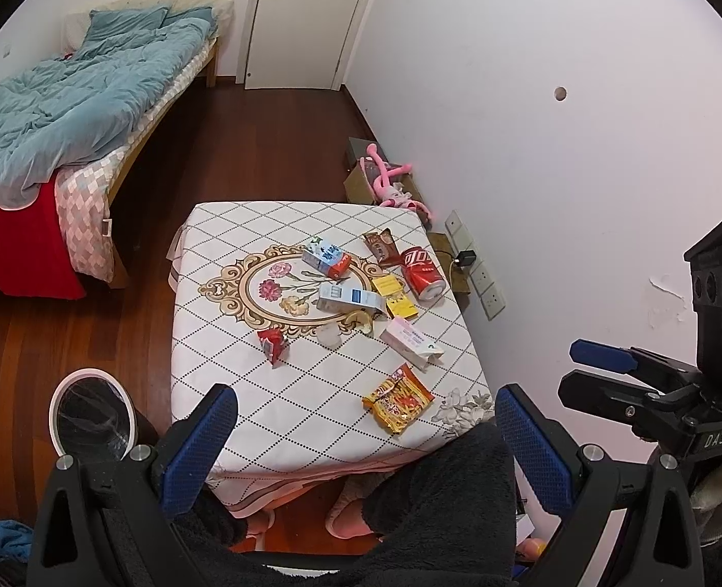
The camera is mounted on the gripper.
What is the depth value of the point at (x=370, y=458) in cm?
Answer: About 44.0 cm
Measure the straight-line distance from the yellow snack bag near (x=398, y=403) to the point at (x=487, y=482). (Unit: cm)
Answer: About 19.3 cm
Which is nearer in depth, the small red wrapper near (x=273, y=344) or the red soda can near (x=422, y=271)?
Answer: The small red wrapper
